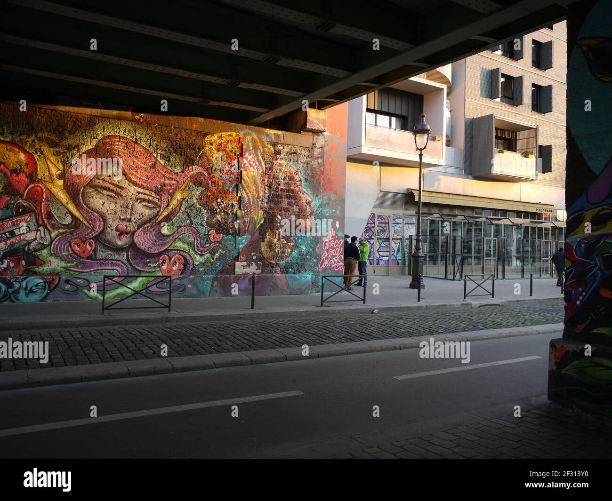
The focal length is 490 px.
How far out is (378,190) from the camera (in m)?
23.2

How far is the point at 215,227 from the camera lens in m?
14.0

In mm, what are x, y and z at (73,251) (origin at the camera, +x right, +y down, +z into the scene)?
(-5742, 23, 12070)

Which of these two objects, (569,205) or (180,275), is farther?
(180,275)

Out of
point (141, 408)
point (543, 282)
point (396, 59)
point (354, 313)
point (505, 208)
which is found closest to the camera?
point (141, 408)

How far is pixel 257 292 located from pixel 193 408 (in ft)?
30.1

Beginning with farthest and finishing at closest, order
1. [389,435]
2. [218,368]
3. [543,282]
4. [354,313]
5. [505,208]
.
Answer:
[505,208], [543,282], [354,313], [218,368], [389,435]

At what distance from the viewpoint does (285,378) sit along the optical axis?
257 inches

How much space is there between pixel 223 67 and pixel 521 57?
23.9 meters

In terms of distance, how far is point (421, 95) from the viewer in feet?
81.5

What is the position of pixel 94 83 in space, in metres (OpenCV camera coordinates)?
(-4.72, -3.74, 10.93)

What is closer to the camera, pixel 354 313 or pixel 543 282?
pixel 354 313

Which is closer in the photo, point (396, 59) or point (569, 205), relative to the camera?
point (569, 205)

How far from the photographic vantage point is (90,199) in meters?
12.3

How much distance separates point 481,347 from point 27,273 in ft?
33.4

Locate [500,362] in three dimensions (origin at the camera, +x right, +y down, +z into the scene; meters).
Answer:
(3.03, 1.75, 7.65)

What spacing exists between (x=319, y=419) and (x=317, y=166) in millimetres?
11481

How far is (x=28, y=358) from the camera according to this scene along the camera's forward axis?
690 cm

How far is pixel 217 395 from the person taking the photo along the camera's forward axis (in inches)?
226

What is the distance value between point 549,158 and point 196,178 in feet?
80.0

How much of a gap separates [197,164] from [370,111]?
40.2ft

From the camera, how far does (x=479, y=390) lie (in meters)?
6.12

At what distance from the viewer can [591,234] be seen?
186 inches
